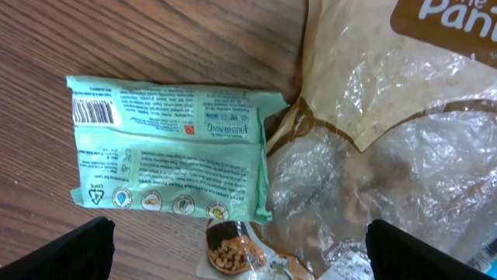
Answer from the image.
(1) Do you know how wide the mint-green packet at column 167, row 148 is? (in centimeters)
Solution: I'd estimate 6.8 cm.
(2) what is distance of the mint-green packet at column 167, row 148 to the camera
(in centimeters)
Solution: Close to 13.4 cm.
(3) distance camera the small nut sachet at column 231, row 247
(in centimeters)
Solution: Its depth is about 16.3 cm.
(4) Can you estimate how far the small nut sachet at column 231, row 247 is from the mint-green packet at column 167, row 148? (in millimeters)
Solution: Roughly 79 mm in a straight line.
